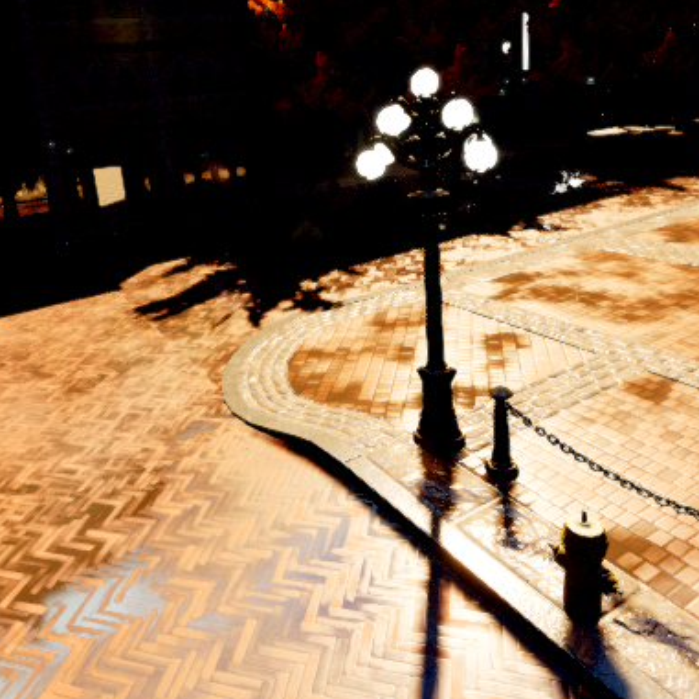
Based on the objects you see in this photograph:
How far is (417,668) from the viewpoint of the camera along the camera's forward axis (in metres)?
4.35

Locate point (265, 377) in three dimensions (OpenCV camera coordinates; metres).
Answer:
(-1.21, 0.34, 8.30)

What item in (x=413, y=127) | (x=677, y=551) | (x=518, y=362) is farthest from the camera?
(x=413, y=127)

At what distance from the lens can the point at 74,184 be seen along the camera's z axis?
19091 mm

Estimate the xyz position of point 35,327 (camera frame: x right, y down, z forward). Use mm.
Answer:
(-6134, -431, 10879)

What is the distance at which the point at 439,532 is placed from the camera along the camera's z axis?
5.26 meters

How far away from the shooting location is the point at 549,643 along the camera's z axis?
438 centimetres

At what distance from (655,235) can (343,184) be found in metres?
13.8

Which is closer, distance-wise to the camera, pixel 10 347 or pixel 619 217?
pixel 10 347

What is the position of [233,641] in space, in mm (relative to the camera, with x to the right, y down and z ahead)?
(-864, 2058, 4547)

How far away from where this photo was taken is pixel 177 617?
15.5 ft

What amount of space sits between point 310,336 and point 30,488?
15.3 feet

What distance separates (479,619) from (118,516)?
335cm

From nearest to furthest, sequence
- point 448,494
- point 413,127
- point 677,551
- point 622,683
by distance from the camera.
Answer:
point 622,683
point 677,551
point 448,494
point 413,127

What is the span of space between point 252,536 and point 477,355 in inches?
165

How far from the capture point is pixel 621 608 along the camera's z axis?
15.1 ft

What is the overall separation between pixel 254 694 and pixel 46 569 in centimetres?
226

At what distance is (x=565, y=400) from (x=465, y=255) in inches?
269

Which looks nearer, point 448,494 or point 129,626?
point 129,626

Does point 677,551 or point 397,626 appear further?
point 677,551

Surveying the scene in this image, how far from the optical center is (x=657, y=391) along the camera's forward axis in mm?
7293

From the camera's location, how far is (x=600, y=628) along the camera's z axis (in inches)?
175

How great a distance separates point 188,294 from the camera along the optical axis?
479 inches
